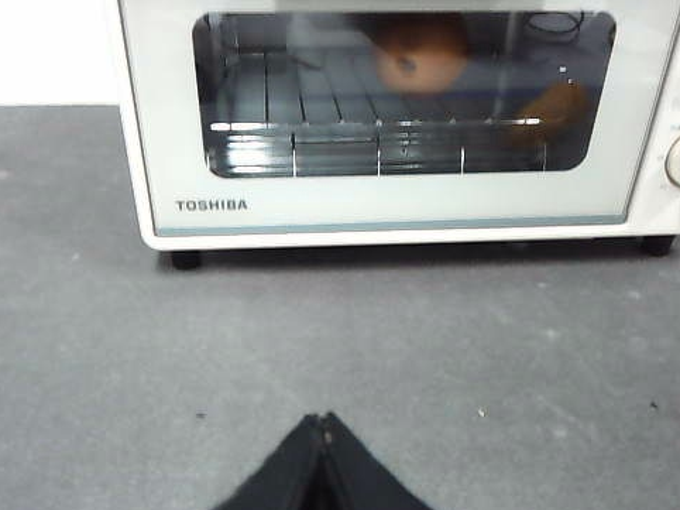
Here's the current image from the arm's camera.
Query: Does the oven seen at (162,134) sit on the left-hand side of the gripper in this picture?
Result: yes
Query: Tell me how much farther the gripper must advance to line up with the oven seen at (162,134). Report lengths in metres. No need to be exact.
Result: ~0.26 m
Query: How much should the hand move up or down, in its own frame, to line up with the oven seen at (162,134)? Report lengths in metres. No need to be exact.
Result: 0.03 m up
